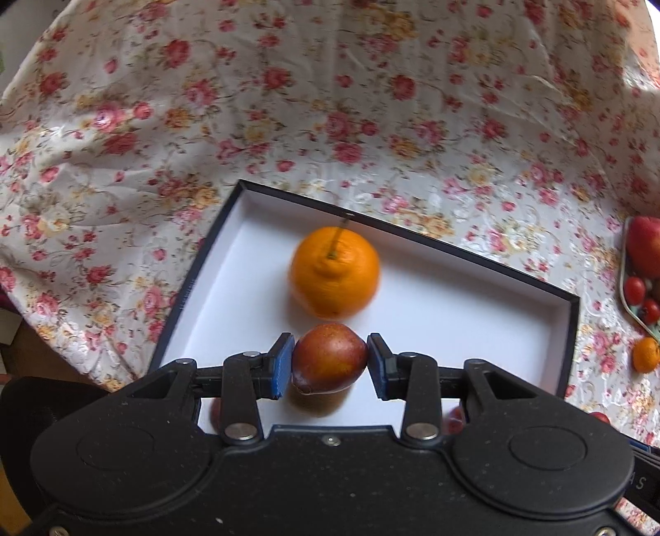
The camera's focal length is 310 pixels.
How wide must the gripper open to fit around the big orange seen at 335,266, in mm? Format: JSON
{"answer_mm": 63}
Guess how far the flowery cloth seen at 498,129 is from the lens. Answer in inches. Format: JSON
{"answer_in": 10.7}
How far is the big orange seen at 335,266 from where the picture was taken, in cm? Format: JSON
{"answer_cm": 19.5}
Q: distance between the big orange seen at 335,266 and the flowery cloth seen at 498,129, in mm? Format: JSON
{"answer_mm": 244}
